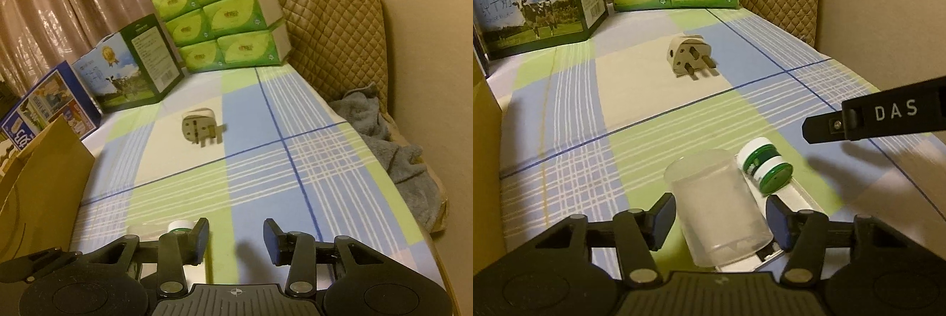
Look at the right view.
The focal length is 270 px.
To grasp the beige three-pin plug adapter at (x=691, y=57), the gripper must open about 5.4 centimeters.
